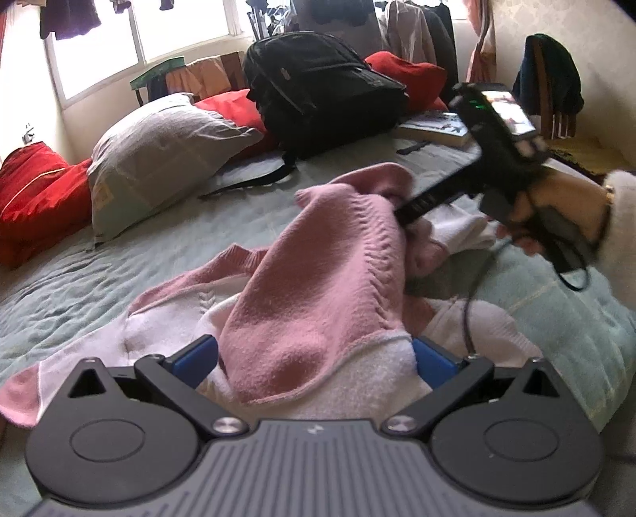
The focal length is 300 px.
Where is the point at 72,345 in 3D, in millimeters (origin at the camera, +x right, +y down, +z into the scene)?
(-324, 104, 287)

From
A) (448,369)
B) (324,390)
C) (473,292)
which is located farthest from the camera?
(473,292)

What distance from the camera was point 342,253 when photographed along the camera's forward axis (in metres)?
0.225

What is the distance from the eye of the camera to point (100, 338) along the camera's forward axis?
0.294 meters

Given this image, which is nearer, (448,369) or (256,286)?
(448,369)

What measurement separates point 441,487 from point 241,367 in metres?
0.174

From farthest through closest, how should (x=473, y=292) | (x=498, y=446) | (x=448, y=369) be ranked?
(x=473, y=292) > (x=448, y=369) > (x=498, y=446)

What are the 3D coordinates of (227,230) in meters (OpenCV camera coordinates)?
(-0.140, -0.060, 0.457)

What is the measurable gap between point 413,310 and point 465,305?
0.165ft

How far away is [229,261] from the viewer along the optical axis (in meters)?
0.339

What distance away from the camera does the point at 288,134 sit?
1.947 ft

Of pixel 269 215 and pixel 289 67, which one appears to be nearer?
pixel 269 215

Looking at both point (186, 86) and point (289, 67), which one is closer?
point (289, 67)

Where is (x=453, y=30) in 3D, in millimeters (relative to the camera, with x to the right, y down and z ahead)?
(1042, -1781, 1495)

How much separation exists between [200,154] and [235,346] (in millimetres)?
519

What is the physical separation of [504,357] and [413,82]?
91.5 cm

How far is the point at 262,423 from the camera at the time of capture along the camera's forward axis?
0.061m

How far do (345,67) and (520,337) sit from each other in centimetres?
65.5

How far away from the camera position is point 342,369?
0.504ft

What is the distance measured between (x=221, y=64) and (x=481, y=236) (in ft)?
5.865

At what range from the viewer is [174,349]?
269mm

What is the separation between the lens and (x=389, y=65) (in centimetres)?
79.4

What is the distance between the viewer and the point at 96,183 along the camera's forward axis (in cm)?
55.8
